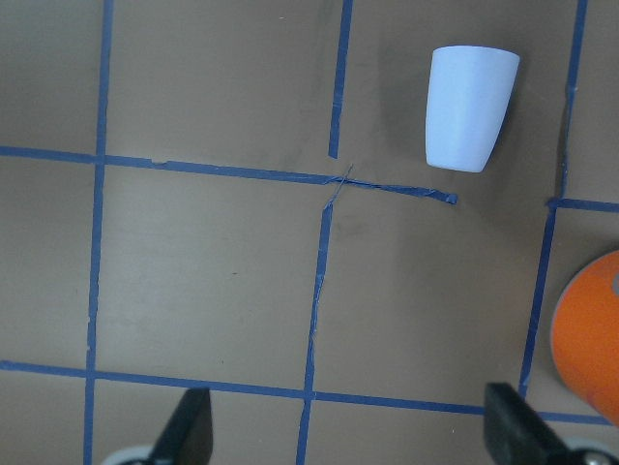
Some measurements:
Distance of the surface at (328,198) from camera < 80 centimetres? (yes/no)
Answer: Yes
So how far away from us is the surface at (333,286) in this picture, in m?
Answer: That's 0.485 metres.
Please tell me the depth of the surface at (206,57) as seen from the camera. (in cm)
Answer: Roughly 45.8 centimetres from the viewpoint.
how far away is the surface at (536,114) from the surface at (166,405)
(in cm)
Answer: It's about 50.6 centimetres.
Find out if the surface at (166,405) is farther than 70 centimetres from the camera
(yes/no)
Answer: No
